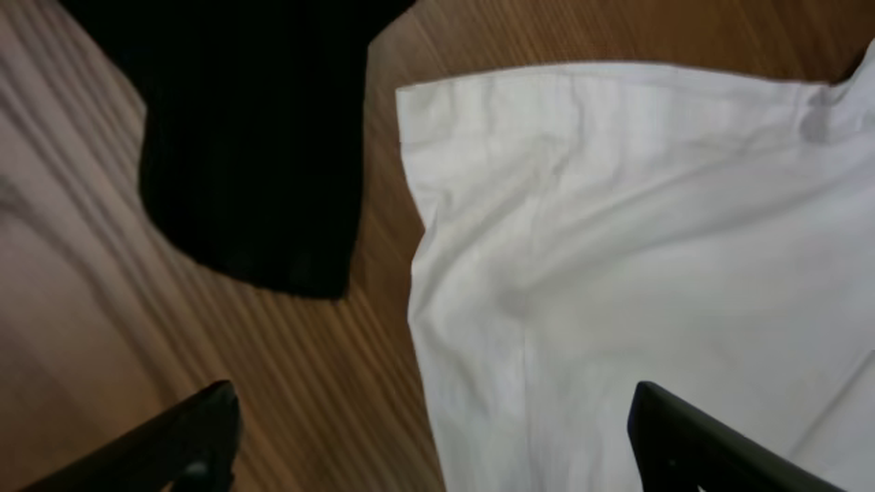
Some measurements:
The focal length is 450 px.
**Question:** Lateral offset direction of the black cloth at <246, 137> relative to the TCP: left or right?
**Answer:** left

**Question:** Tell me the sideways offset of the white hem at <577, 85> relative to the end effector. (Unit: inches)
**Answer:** 2.7 inches to the right

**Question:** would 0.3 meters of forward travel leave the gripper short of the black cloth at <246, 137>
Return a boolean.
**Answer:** false

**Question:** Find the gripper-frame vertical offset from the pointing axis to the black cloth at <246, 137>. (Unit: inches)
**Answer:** 1.3 inches up

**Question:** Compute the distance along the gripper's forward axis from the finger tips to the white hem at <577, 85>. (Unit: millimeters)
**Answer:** ~160 millimeters

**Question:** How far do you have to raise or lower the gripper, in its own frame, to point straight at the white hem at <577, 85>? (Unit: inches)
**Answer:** 1.9 inches up

